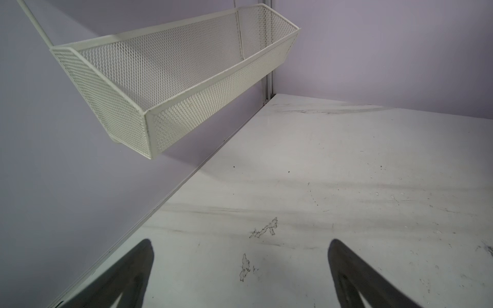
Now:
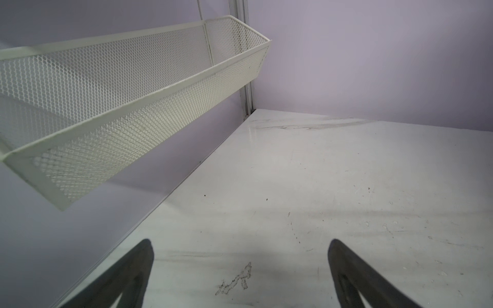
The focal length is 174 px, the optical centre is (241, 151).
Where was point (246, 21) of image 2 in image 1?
[274, 10]
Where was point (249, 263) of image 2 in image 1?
[276, 218]
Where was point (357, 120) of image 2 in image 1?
[374, 106]
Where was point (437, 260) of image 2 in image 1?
[434, 222]
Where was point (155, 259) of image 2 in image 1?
[199, 212]
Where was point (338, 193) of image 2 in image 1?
[353, 169]
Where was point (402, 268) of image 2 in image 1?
[404, 226]
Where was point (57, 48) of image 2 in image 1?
[131, 35]
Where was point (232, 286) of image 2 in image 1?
[262, 233]
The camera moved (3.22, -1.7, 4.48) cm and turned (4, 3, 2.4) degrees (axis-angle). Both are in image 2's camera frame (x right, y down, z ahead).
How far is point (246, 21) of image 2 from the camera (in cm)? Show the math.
In image 1: (274, 10)
Lens distortion: small, but non-square pixels can throw off triangulation
Depth by eye ~ 45.6 cm
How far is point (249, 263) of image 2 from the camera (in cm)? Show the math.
In image 1: (276, 218)
Lens distortion: small, but non-square pixels can throw off triangulation
Depth by eye ~ 20.7 cm
